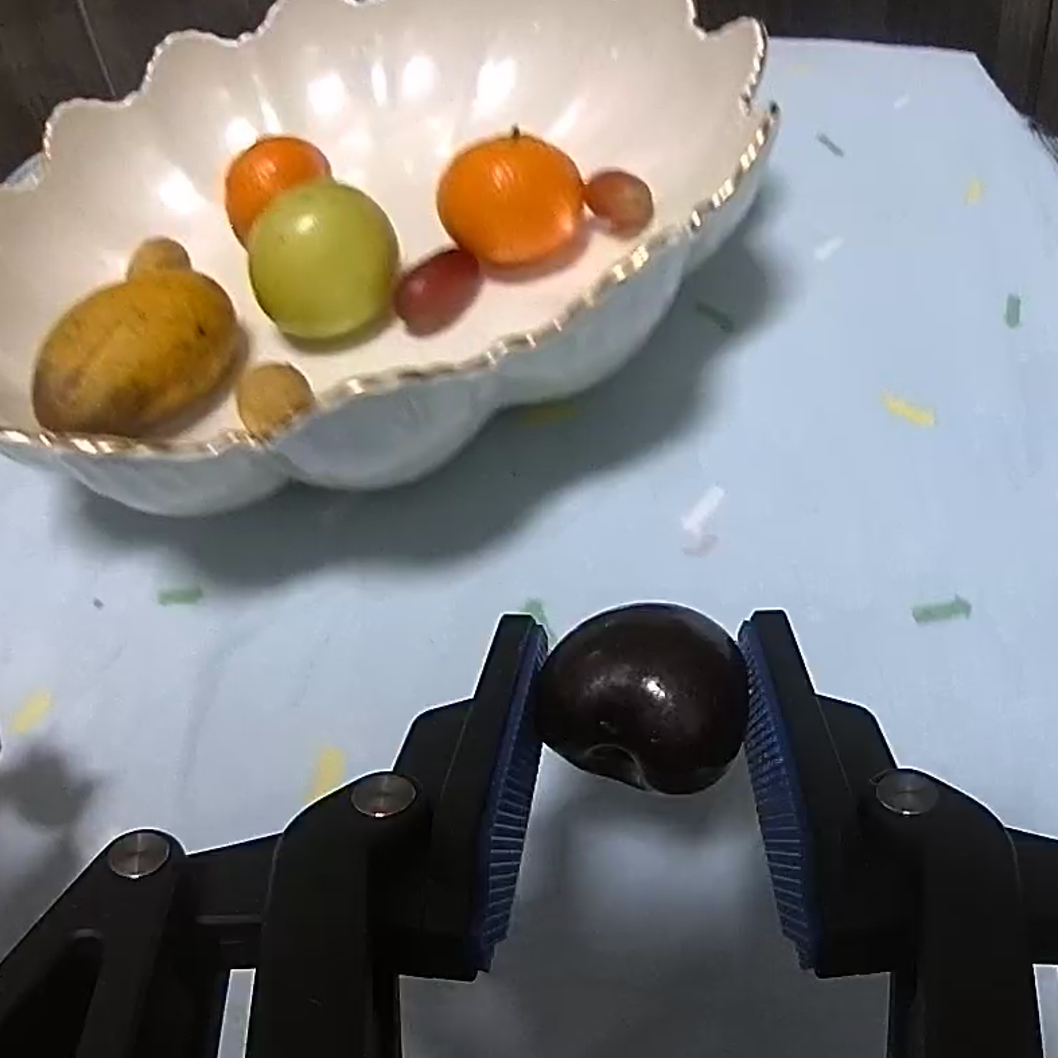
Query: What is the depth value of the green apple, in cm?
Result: ~22.2 cm
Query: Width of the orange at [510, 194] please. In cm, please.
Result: ~4.4 cm
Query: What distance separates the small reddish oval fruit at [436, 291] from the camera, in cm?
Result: ~23.8 cm
